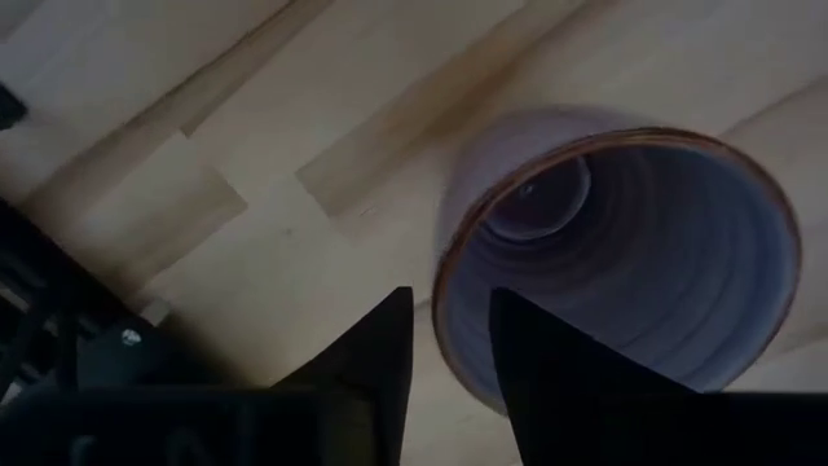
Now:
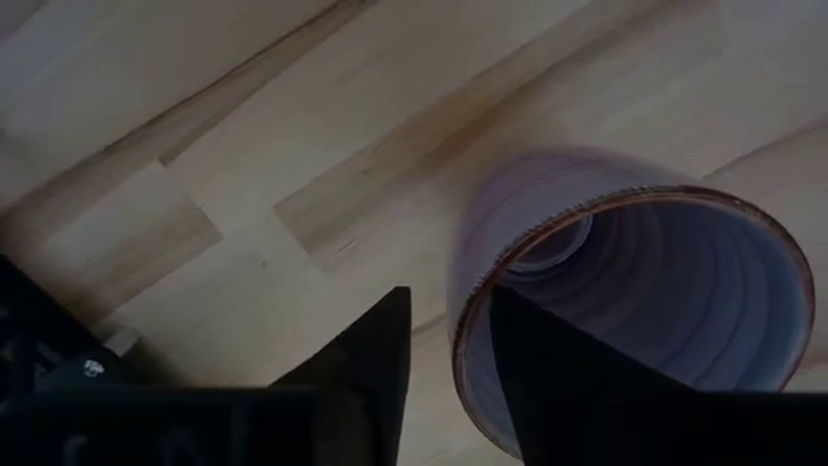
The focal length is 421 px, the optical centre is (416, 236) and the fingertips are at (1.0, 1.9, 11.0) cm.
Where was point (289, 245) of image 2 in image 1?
[312, 212]
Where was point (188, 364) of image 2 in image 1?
[221, 335]
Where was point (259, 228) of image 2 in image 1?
[283, 195]
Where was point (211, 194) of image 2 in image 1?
[234, 163]
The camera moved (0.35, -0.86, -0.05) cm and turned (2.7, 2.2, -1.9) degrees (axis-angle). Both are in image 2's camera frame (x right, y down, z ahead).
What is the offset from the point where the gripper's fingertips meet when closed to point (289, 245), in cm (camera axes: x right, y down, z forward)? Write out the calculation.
Same point in image 1: (312, 212)
Lens distortion: small
Without the rotation = (312, 212) rotated by (-2.7, -2.2, 1.9) degrees = (295, 228)
Parallax in y = 228 − 245 = -17 px
Pixels from centre = 228 − 236 = -8 px
Depth = (focal length × move down − pixels from centre × move ahead) ÷ parallax = (421 × (-0.86) − (-8) × (-0.05)) ÷ (-17) = (-362.06 − 0.4) ÷ (-17) = -362.46 ÷ (-17) = 21.3 cm
Right of the camera = (x − centre x) × depth ÷ focal length = (289 − 416) × 21.3 ÷ 421 = -6.4 cm
Down from the camera = (y − centre y) × depth ÷ focal length = (245 − 236) × 21.3 ÷ 421 = 0.5 cm
From the fingertips = (right, down, depth) − fingertips = (-6.4, 0.5, 21.3) − (1.0, 1.9, 11.0) = (-7.4, -1.4, 10.3) cm
Would the fingertips close on that exact spot? no
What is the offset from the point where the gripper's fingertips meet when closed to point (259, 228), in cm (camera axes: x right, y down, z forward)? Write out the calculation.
Same point in image 1: (283, 195)
Lens distortion: small
Without the rotation = (283, 195) rotated by (-2.7, -2.2, 1.9) degrees = (267, 210)
Parallax in y = 210 − 228 = -18 px
Pixels from centre = 210 − 236 = -26 px
Depth = (focal length × move down − pixels from centre × move ahead) ÷ parallax = (421 × (-0.86) − (-26) × (-0.05)) ÷ (-18) = (-362.06 − 1.3) ÷ (-18) = -363.36 ÷ (-18) = 20.2 cm
Right of the camera = (x − centre x) × depth ÷ focal length = (259 − 416) × 20.2 ÷ 421 = -7.5 cm
Down from the camera = (y − centre y) × depth ÷ focal length = (228 − 236) × 20.2 ÷ 421 = -0.4 cm
From the fingertips = (right, down, depth) − fingertips = (-7.5, -0.4, 20.2) − (1.0, 1.9, 11.0) = (-8.5, -2.3, 9.2) cm
Would the fingertips close on that exact spot? no
